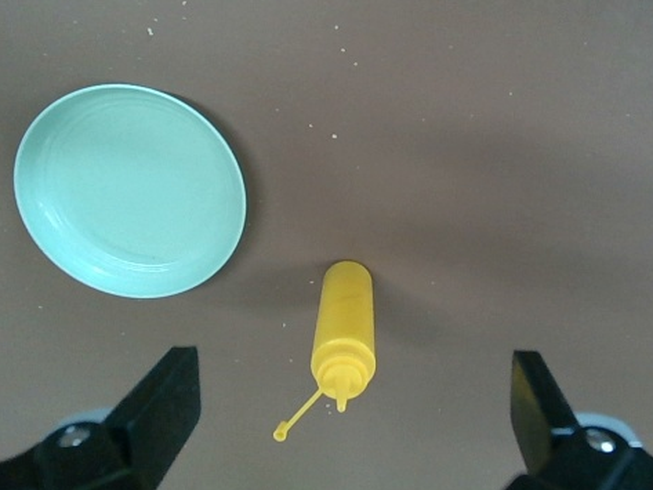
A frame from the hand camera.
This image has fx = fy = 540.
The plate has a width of 197 millimetres.
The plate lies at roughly 483 millimetres from the camera.
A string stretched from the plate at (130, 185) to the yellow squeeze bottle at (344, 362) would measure 259 millimetres.
